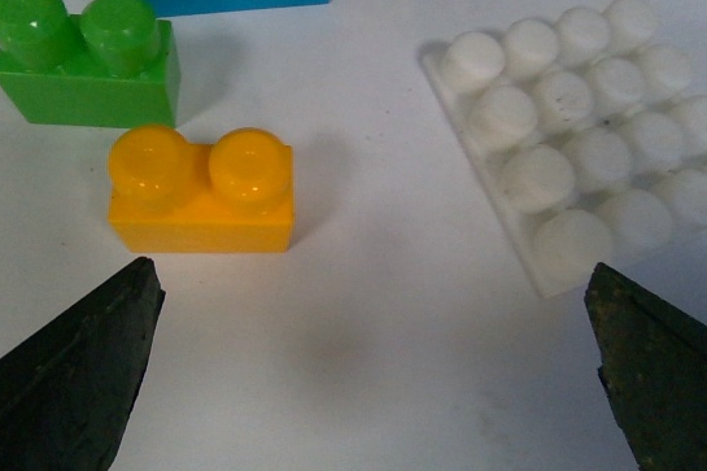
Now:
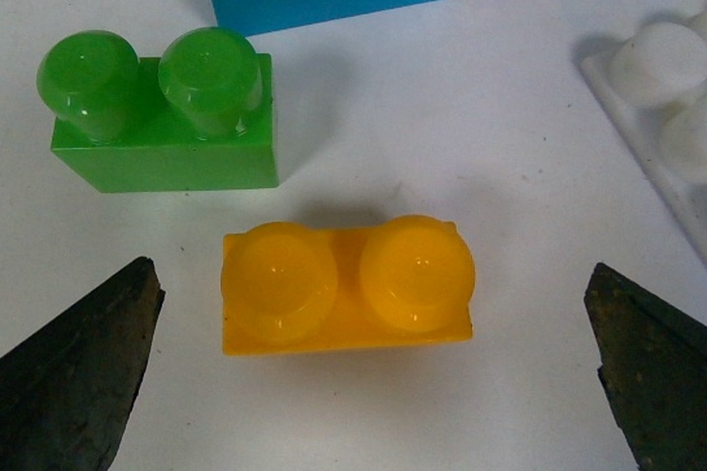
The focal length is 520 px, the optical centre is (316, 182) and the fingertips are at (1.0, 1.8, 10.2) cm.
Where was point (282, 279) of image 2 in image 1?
[150, 157]
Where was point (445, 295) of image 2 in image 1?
[264, 175]
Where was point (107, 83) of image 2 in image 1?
[40, 21]
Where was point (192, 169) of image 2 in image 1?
[103, 103]
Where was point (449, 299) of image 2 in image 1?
[267, 177]
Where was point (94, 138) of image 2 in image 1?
[27, 69]
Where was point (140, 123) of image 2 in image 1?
[64, 60]
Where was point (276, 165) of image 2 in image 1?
[174, 111]
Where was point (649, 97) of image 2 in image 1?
[462, 85]
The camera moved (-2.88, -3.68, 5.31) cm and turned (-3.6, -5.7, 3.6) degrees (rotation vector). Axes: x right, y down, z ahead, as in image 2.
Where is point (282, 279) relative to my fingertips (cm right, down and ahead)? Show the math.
In image 1: (150, 157)
Lens distortion: small
With the camera's turn undone = (150, 157) rotated by (3.6, 5.7, -3.6) degrees = (203, 134)
Shift in y = 134 - 279 = -145 px
Pixels from centre = 134 - 182 = -48 px
Depth = (focal length * move down - pixels from centre * move ahead) / shift = (520 * (-3.68) - (-48) * 5.31) / (-145) = (-1913.6 - (-254.88)) / (-145) = -1658.72 / (-145) = 11.4 cm
Right of the camera = (x - centre x) * depth / focal length = (282 - 316) * 11.4 / 520 = -0.7 cm
Down from the camera = (y - centre y) * depth / focal length = (279 - 182) * 11.4 / 520 = 2.1 cm
Offset = (right, down, depth) - fingertips = (-0.7, 2.1, 11.4) - (1.0, 1.8, 10.2) = (-1.7, 0.3, 1.2) cm
Between the fingers? maybe
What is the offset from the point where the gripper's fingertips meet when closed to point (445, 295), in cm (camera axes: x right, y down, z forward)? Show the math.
In image 1: (264, 175)
Lens distortion: small
With the camera's turn undone = (264, 175) rotated by (3.6, 5.7, -3.6) degrees = (314, 144)
Shift in y = 144 - 295 = -151 px
Pixels from centre = 144 - 182 = -38 px
Depth = (focal length * move down - pixels from centre * move ahead) / shift = (520 * (-3.68) - (-38) * 5.31) / (-151) = (-1913.6 - (-201.78)) / (-151) = -1711.82 / (-151) = 11.3 cm
Right of the camera = (x - centre x) * depth / focal length = (445 - 316) * 11.3 / 520 = 2.8 cm
Down from the camera = (y - centre y) * depth / focal length = (295 - 182) * 11.3 / 520 = 2.5 cm
Offset = (right, down, depth) - fingertips = (2.8, 2.5, 11.3) - (1.0, 1.8, 10.2) = (1.8, 0.7, 1.1) cm
Between the fingers? maybe
